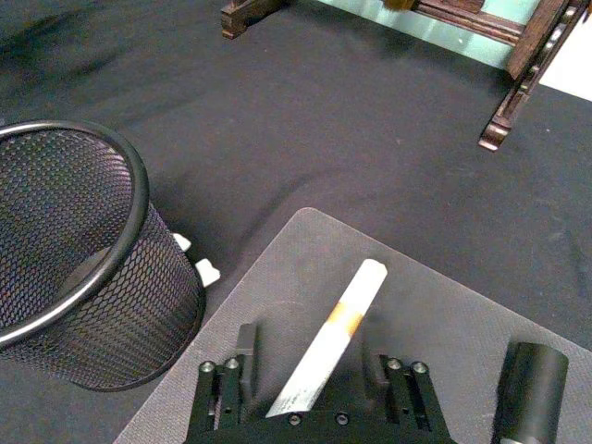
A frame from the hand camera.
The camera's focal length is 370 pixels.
Relative to the camera, the marker @ column 335, row 328 sits at a depth of 17.4 centimetres.
Along the camera's viewing axis, the pen holder @ column 74, row 259 is 19.4 centimetres out.
Straight-line distance, pixel column 183, row 44 to pixel column 98, row 17: 10.9 centimetres.
The distance from the camera to pixel column 314, row 113 is 28.4 centimetres.
Pixel column 486, row 270 has a depth from the camera of 20.7 centimetres.
The distance between the lens and pixel column 98, row 17 is 36.7 centimetres.
Looking at pixel column 183, row 44 and pixel column 223, row 347, the one further back is pixel column 183, row 44.
